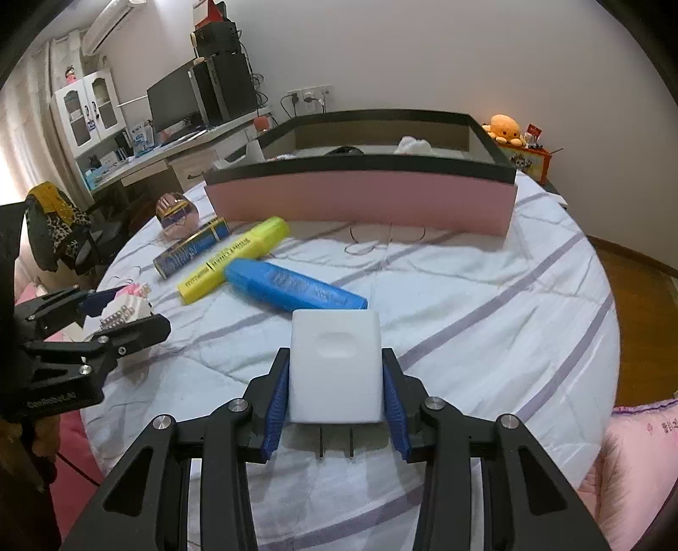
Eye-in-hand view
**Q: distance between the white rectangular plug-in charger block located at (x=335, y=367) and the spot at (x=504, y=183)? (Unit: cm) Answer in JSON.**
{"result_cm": 16.3}

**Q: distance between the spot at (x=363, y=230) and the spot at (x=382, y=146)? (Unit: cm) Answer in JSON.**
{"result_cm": 21.3}

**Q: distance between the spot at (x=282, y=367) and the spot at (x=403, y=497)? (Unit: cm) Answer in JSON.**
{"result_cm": 7.3}

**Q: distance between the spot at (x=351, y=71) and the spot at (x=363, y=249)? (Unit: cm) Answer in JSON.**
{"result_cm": 124.8}

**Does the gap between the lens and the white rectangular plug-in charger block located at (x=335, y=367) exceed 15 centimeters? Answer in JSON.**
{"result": false}

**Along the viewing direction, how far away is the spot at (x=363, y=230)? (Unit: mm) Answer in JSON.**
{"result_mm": 199}

